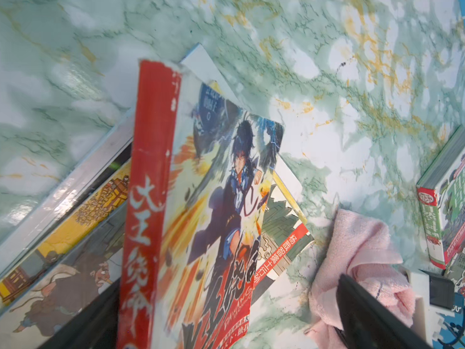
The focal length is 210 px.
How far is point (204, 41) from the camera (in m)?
0.17
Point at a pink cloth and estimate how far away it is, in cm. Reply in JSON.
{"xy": [363, 255], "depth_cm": 27.0}
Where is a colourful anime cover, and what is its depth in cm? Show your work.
Pixel: (103, 201)
Edges: (39, 242), (57, 261)
Span in the image = sqrt((57 - 39)**2 + (261 - 242)**2) = 26 px
True span ~ 1.8 cm
Depth = focal length * true span / span in the image = 210 * 1.8 / 26 = 14.5 cm
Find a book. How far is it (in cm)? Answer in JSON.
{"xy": [450, 183], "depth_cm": 39.4}
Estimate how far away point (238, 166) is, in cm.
12.3
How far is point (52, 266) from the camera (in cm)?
15.3
